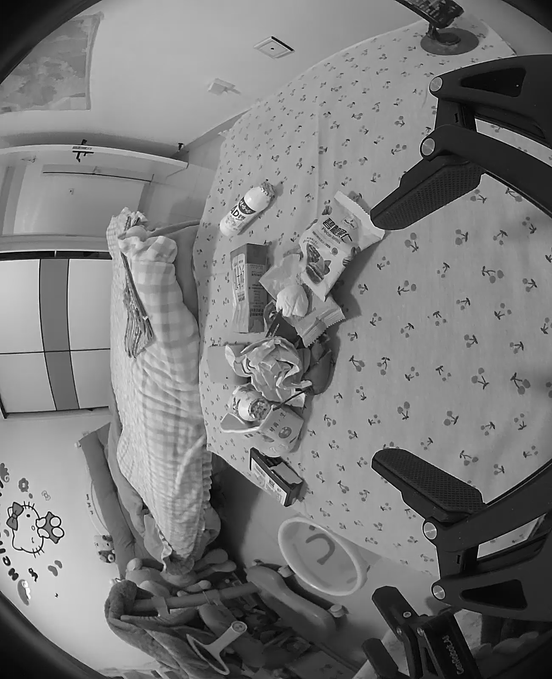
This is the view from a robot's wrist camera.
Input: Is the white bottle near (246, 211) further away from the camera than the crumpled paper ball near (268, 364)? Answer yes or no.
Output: Yes
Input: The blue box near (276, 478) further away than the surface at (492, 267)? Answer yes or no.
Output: Yes
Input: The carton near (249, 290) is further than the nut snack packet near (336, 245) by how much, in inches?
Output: 3.5 inches
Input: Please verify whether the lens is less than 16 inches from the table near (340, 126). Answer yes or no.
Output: Yes
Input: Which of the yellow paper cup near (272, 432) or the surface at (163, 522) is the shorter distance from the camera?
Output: The yellow paper cup near (272, 432)
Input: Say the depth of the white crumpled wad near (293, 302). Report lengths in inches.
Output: 10.7 inches
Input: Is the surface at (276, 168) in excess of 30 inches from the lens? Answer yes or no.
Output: No
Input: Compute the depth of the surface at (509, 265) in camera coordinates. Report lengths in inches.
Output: 5.8 inches
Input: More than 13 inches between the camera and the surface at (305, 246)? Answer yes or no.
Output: No
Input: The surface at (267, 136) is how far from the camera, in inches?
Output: 14.1 inches
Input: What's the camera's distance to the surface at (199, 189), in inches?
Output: 55.5 inches
